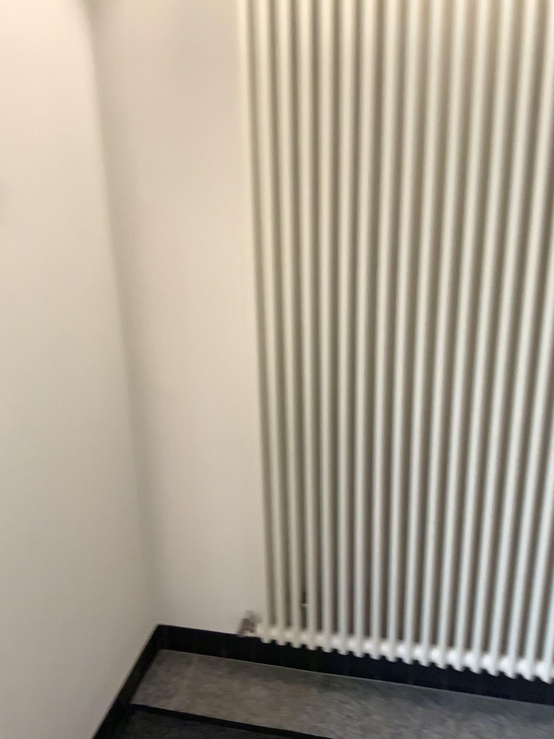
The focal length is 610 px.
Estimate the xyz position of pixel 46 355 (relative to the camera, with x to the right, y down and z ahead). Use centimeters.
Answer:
(-49, -1, 131)

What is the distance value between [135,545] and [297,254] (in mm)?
976

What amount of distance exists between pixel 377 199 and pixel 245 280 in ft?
1.33

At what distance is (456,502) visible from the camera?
63.1 inches

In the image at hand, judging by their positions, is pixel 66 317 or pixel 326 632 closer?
pixel 66 317

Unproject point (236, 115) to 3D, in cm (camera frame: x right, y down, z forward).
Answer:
(-10, -60, 150)

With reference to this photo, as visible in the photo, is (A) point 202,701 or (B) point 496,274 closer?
(B) point 496,274

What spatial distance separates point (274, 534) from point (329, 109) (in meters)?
1.15

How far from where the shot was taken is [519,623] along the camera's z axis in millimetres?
1649

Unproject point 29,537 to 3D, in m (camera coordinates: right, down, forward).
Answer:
(-0.52, 0.37, 1.28)

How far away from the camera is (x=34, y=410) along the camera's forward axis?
128 cm

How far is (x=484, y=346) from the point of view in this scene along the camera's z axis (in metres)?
1.47

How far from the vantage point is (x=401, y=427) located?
5.20 ft

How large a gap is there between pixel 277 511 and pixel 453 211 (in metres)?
0.93

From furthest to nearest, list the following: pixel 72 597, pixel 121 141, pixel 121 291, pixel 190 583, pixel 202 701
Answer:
pixel 190 583 → pixel 202 701 → pixel 121 291 → pixel 121 141 → pixel 72 597

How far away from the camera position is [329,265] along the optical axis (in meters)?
1.48

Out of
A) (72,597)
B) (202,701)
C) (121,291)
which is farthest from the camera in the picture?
(202,701)

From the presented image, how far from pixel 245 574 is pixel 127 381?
701 millimetres

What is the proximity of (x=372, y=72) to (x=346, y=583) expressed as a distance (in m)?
1.32

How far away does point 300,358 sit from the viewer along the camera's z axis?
1.58 metres

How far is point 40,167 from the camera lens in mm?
1264

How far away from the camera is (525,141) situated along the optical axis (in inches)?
51.3

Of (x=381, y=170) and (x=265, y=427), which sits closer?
(x=381, y=170)
